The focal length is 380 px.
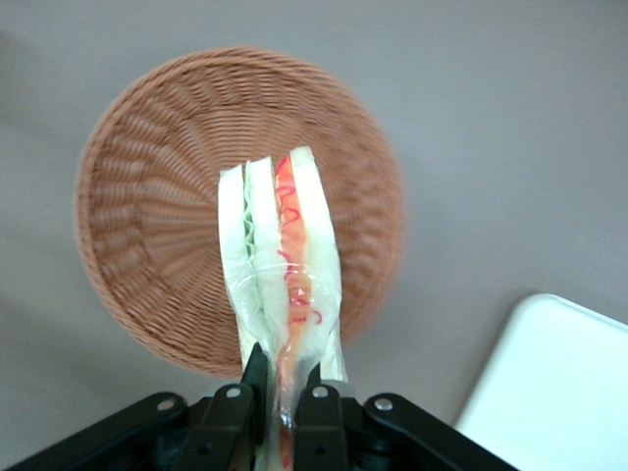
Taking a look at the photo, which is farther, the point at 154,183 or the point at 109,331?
the point at 109,331

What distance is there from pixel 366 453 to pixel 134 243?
13.46 inches

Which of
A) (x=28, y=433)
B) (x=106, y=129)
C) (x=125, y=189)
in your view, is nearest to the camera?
(x=106, y=129)

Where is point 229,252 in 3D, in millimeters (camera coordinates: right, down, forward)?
(-35, 5, 154)

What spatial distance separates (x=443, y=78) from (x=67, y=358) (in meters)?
0.491

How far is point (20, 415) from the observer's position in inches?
16.63

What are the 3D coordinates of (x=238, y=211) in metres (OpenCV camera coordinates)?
(-0.033, -0.012, 0.159)

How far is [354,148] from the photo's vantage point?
1.122ft

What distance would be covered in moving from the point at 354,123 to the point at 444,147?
0.365ft

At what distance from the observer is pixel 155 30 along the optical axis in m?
0.368

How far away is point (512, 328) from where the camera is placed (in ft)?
1.304

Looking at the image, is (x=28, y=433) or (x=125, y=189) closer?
(x=125, y=189)

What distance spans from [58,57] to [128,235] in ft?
0.614

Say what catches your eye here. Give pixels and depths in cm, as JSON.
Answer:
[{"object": "sandwich", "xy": [280, 265], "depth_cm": 14.5}, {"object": "basket", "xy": [147, 216], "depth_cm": 38.0}]

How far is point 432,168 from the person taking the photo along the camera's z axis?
0.381 m

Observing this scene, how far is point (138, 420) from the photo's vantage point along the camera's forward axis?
10.2 cm

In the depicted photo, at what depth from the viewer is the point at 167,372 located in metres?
0.414

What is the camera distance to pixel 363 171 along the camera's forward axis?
0.347 meters
